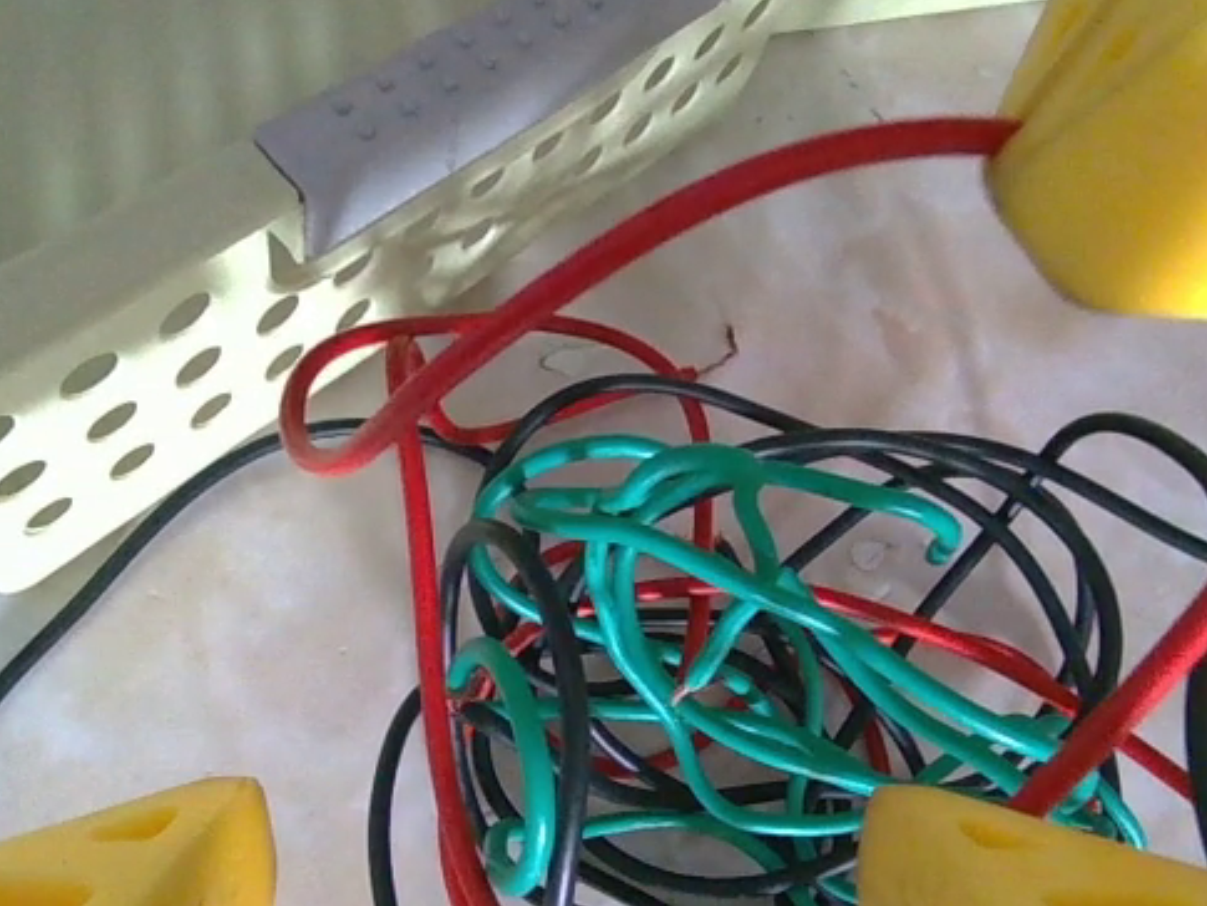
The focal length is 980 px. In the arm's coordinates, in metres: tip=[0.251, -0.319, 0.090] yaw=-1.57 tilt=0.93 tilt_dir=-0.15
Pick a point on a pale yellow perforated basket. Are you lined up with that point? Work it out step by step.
Pale yellow perforated basket: pixel (58, 282)
Spot straight below the gripper: (528, 854)
Gap right in the picture ≈ -0.055 m
Gap up in the picture ≈ 0.051 m
Picture right, in the arm's axes = (cos(yaw), sin(yaw)) = (cos(-1.57), sin(-1.57)) = (0.001, -1.000)
Picture up, in the arm's axes = (-sin(yaw), cos(yaw)) = (1.000, 0.001)
Move = gap right × picture right + gap up × picture up = -0.055 × (0.001, -1.000) + 0.051 × (1.000, 0.001) = (0.051, 0.055) m
Target = tip + move = (0.251, -0.319) + (0.051, 0.055) = (0.302, -0.264) m
Length of the move = √(0.051² + 0.055²) = 0.075 m
Lined up (within 0.02 m)? 0.075 ≥ 0.02, so no
